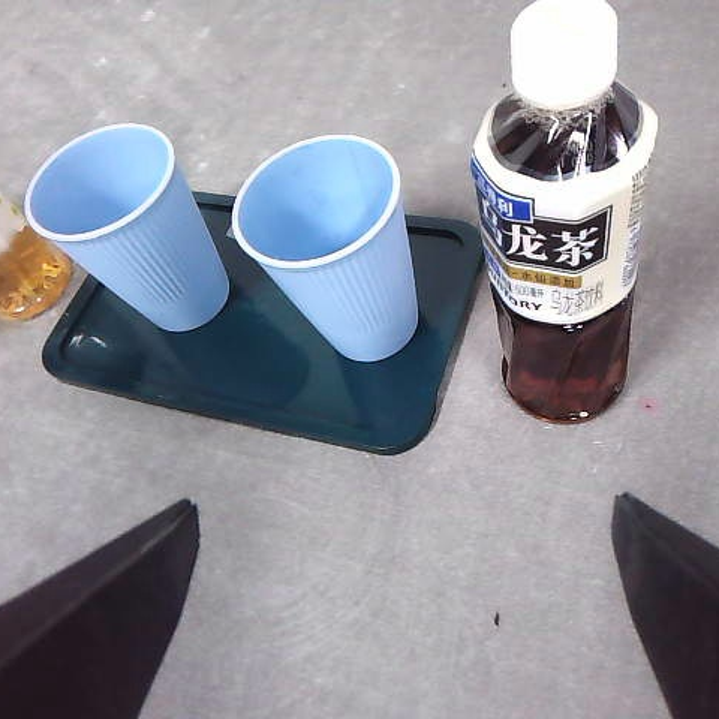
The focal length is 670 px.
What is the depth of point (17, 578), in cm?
37.2
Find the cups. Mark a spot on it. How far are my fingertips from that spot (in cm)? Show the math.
Where the fingertips would meet: pixel (409, 519), depth ≈ 12.3 cm
Cups: pixel (131, 225), depth ≈ 34.3 cm
Forward = object depth − fingertip depth = 34.3 − 12.3 = 22.0 cm
Right of the fingertips ≈ -13.9 cm
Down from the fingertips ≈ -9.7 cm
Total distance = √(forward² + right² + down²) = √(22.0² + (-13.9)² + (-9.7)²) = 27.8 cm
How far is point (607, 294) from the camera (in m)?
0.261
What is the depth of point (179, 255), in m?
0.380
